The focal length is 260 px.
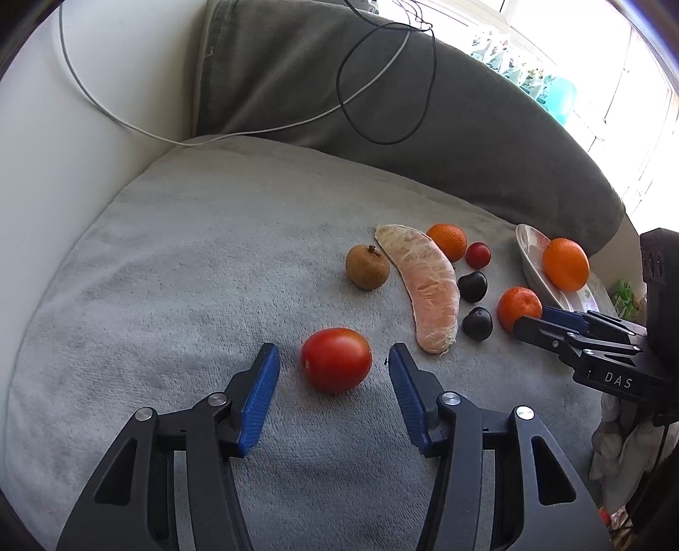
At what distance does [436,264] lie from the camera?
0.18 metres

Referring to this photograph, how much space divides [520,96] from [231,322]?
1.343ft

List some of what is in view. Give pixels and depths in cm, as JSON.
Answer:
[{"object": "red tomato", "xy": [336, 359], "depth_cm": 10.9}]

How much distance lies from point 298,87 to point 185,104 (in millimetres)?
141

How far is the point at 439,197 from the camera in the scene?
0.30 metres

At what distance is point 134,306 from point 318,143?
27.7 centimetres

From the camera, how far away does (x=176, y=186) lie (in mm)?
185

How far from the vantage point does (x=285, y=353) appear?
0.12 meters

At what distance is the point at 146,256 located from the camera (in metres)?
0.14

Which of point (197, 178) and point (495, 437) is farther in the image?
point (197, 178)

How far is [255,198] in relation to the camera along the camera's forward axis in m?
0.20

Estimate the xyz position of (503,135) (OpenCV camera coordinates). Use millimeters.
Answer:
(230, -201, 261)

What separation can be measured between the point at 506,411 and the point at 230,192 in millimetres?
264

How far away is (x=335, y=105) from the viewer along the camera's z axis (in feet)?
0.85

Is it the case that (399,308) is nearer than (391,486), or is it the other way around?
(391,486)

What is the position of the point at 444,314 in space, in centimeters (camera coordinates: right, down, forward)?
(6.9, 2.0, 15.5)

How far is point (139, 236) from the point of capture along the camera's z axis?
14.3cm

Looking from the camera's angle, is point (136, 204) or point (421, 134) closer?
point (136, 204)
